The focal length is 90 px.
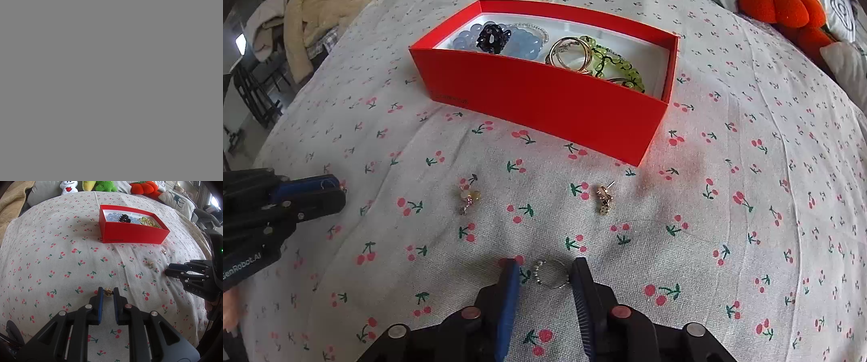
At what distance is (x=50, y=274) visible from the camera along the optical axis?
0.127 meters

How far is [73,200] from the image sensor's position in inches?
10.46

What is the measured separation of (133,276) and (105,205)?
0.186 m

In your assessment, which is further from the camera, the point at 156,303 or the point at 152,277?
the point at 152,277

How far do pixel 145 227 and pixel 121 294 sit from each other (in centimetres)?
14.3

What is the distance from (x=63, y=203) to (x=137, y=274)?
39.4 cm

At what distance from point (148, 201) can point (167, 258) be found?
51.0 cm

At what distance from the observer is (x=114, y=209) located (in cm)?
19.1

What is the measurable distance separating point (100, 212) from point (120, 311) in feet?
0.716

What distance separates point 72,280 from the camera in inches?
5.03

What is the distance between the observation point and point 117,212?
0.193 m

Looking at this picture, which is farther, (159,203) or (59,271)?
(159,203)

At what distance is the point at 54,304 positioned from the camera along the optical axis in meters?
0.105

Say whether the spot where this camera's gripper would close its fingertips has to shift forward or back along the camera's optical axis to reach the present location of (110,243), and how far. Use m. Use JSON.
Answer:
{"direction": "forward", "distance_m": 0.052}

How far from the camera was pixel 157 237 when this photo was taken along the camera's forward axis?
186 mm

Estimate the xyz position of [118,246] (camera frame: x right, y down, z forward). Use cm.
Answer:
(2.4, -4.8, 17.9)

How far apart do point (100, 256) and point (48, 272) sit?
0.099m

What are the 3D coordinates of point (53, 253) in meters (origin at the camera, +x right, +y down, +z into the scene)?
(-0.110, -0.032, 0.146)

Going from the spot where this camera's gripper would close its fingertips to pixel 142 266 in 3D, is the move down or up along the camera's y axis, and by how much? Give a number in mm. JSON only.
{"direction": "up", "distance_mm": 39}

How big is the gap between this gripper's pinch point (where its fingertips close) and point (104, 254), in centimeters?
7.0

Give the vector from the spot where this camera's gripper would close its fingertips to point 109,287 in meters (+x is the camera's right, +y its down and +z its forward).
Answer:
(0.003, -0.006, 0.003)

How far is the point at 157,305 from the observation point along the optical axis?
0.119 meters

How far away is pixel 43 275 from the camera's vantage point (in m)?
0.125

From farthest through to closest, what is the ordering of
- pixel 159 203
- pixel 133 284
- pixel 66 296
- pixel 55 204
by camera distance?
pixel 159 203 > pixel 55 204 > pixel 133 284 > pixel 66 296

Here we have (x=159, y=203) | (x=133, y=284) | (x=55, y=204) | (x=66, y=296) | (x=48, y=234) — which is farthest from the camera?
(x=159, y=203)

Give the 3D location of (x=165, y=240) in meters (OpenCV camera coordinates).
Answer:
(0.189, -0.091, 0.223)

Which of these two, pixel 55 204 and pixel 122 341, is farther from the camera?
pixel 55 204
